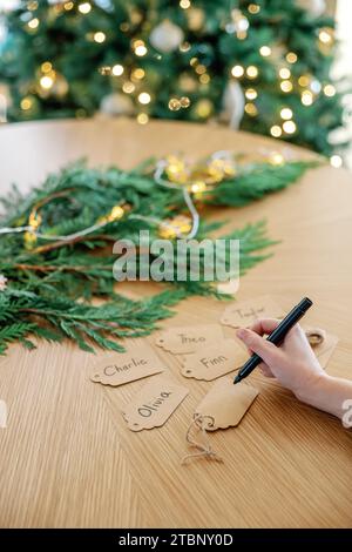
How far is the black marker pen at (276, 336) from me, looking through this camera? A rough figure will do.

~104 cm

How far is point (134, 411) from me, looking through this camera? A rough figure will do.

~100 cm

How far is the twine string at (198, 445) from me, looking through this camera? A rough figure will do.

~95 cm

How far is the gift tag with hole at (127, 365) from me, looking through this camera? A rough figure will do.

~107 cm

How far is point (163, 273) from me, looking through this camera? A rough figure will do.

~123 cm

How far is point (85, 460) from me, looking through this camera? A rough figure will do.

~94 cm

